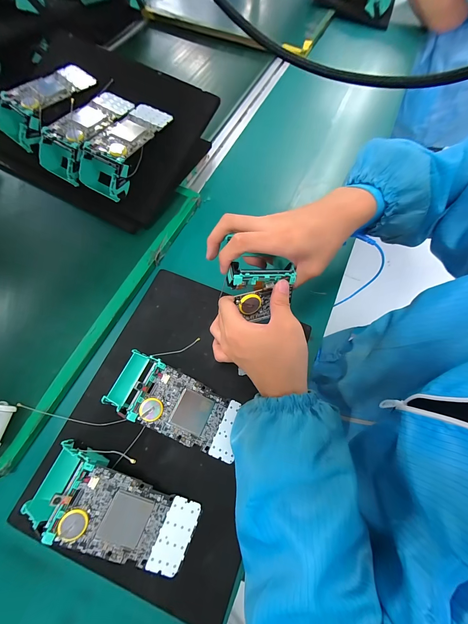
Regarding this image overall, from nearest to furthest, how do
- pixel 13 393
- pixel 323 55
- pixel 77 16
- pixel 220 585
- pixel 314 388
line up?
pixel 220 585 < pixel 13 393 < pixel 314 388 < pixel 77 16 < pixel 323 55

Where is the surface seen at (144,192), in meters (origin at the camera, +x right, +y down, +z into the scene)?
(-0.148, -0.198, 0.412)

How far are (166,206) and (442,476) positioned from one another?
0.479 metres

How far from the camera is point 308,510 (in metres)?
0.194

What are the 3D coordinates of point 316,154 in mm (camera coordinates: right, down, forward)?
(263, -503, 796)

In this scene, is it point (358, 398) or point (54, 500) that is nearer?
point (54, 500)

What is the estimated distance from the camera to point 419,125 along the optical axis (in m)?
0.933

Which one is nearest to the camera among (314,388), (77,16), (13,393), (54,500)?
(54,500)

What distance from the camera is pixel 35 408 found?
30.6cm

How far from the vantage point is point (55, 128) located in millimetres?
382

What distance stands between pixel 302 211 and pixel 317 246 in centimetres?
3.9

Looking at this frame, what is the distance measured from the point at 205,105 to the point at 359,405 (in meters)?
0.532

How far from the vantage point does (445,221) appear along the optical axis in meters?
0.308

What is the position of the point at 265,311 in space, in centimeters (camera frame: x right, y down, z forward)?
(3.5, -0.1, 27.4)

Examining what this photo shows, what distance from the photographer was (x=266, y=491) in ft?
0.650

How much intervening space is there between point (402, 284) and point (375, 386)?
388 millimetres

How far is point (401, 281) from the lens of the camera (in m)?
0.591

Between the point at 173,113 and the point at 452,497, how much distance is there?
1.883 feet

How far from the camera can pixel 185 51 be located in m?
0.725

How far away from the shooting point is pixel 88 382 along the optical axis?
32.4 centimetres

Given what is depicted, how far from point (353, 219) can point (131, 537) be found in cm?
38.7

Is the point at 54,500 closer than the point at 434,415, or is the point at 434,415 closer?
the point at 434,415

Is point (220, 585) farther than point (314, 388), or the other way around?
point (314, 388)
